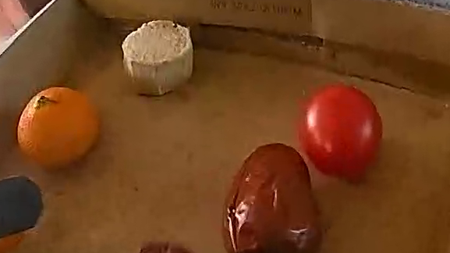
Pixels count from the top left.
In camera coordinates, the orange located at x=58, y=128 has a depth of 7.5 in.
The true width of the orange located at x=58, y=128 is 1.3 in.
